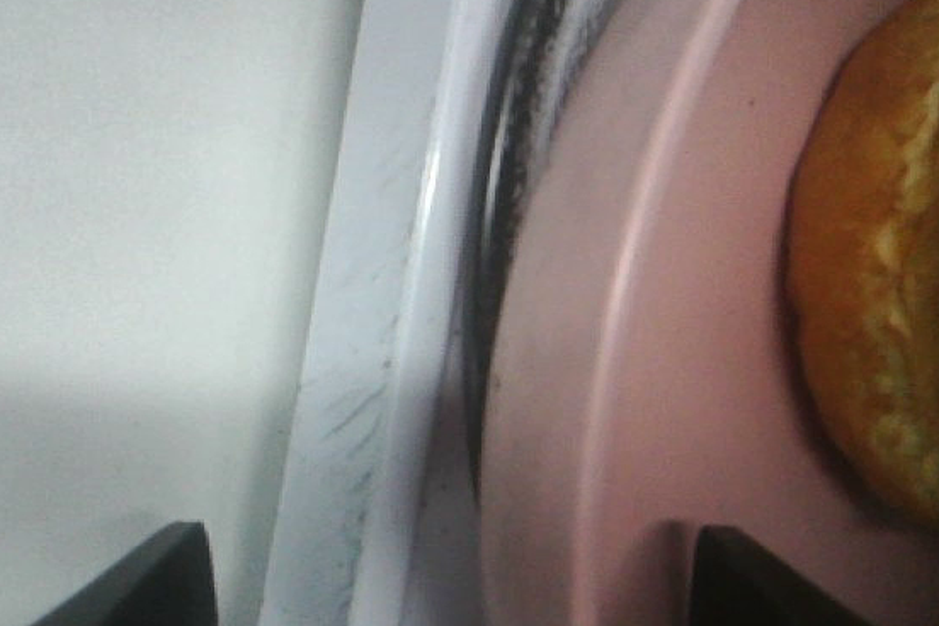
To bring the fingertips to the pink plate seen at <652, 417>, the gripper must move 3 cm to the right, 2 cm up and 1 cm forward.
